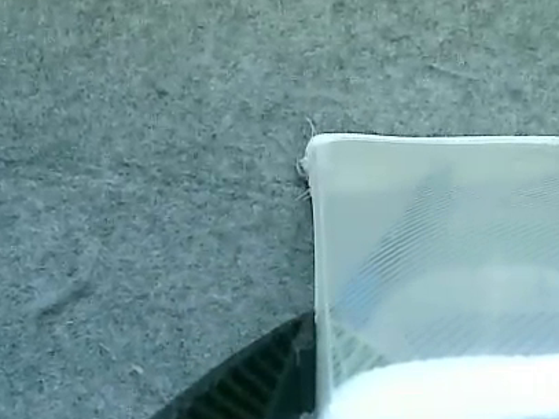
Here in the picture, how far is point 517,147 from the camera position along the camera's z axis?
0.271m

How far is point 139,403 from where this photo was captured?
0.278 metres

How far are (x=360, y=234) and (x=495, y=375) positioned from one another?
0.164 meters

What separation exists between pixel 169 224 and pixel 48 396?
0.092 m

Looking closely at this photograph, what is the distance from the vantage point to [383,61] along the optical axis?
28.4 centimetres

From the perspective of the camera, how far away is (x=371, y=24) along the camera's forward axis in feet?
0.941

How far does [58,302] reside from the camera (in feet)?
0.938

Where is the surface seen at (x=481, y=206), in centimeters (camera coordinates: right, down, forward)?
(8.6, -0.1, 26.1)

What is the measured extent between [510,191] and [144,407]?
0.610 ft

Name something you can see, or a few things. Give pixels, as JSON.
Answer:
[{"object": "white mesh pouch", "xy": [514, 242]}]

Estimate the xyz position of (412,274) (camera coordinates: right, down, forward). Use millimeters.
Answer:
(55, 27, 252)

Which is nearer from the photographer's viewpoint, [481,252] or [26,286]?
[481,252]

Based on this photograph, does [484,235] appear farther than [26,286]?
No

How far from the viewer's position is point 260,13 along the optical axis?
0.957ft

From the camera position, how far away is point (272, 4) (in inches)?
11.48

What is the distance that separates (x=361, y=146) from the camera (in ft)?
0.911

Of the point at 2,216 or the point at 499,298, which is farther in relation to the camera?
the point at 2,216

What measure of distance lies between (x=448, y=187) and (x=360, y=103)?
0.056m
